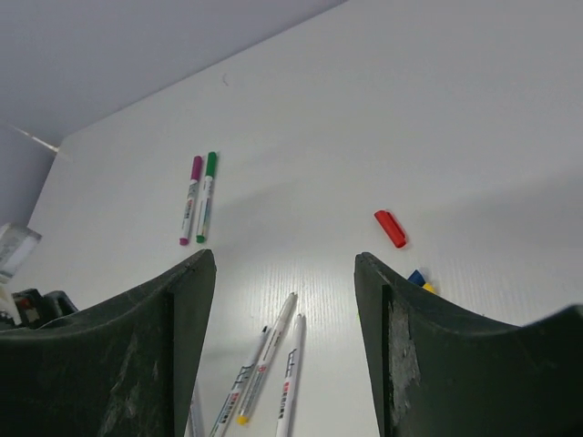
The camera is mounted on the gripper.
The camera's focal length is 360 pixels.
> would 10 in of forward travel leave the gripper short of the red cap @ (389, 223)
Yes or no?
no
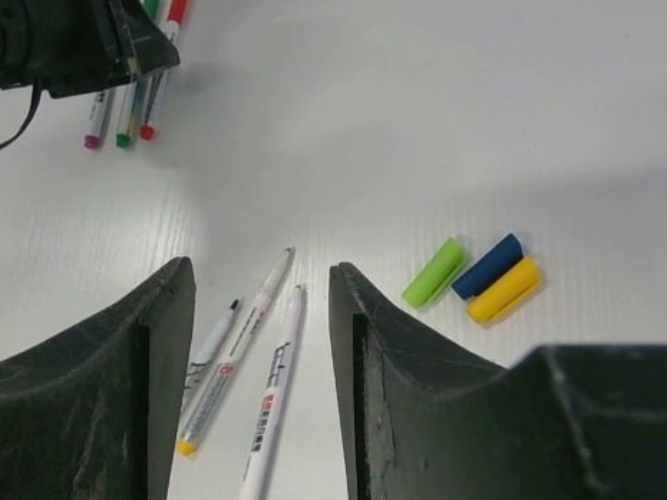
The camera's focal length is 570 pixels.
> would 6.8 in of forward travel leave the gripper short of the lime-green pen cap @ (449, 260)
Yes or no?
no
